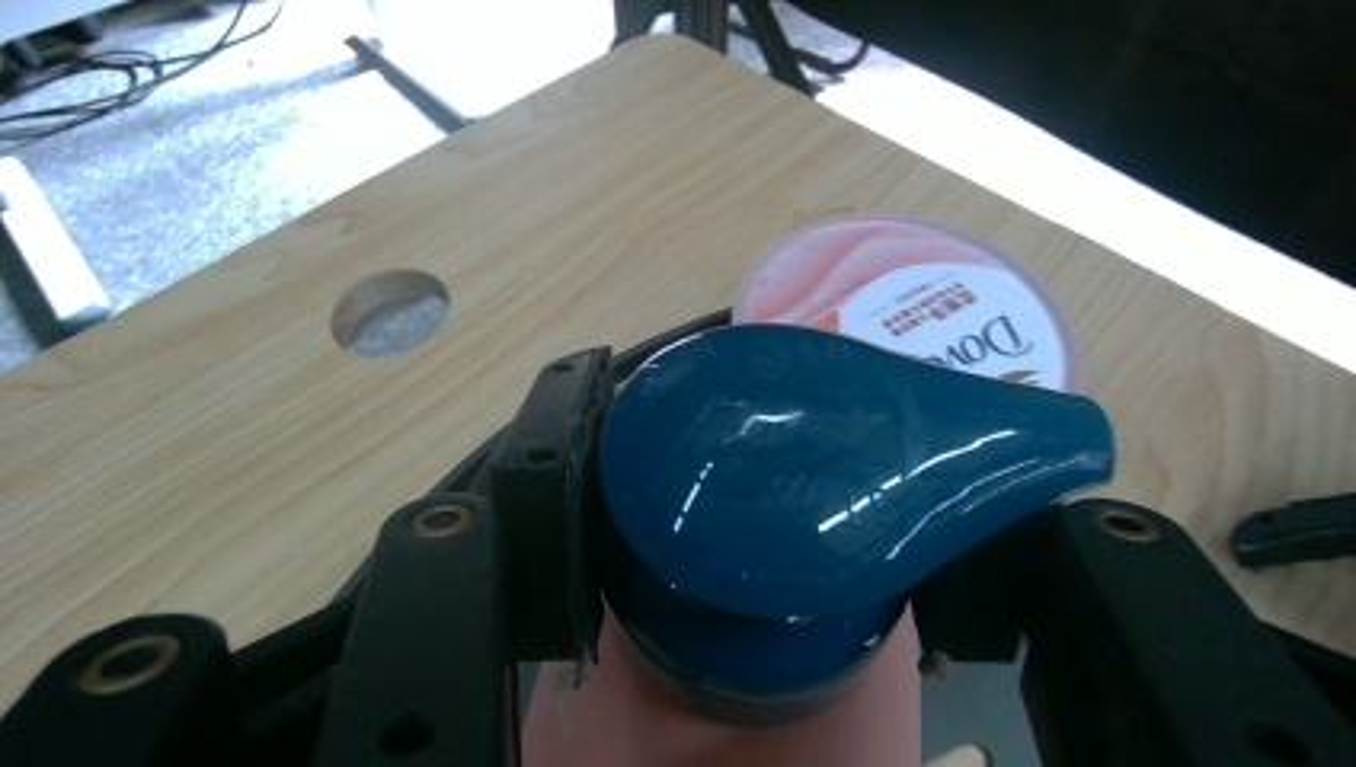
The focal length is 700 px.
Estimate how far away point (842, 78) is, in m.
1.371
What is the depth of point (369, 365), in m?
0.280
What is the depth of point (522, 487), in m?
0.076
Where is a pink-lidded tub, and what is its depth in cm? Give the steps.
Location: (887, 279)
Opposite edges: (763, 257), (1063, 323)
Size in pixels = sqrt((1063 - 763)^2 + (323 - 257)^2) = 307 px
True size ≈ 8.8 cm
Distance = focal length * true size / size in pixels = 700 * 8.8 / 307 = 20.1 cm
